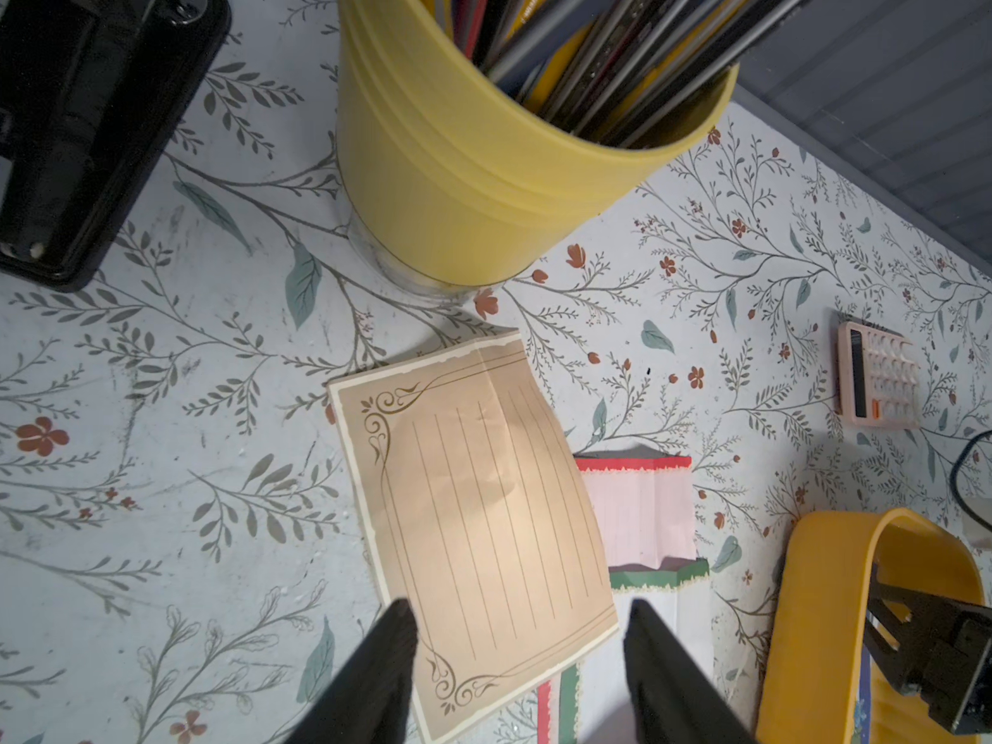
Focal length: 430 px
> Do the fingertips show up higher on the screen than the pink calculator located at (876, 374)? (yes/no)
No.
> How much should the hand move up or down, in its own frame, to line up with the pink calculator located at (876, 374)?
Down 8.4 cm.
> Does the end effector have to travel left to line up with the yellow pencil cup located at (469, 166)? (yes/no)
Yes.
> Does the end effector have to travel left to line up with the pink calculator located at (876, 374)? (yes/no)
No.
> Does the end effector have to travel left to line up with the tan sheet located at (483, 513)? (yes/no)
Yes.
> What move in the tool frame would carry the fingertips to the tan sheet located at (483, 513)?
Left 1.9 cm, down 7.7 cm, forward 11.4 cm.
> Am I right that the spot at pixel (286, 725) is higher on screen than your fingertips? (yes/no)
No.
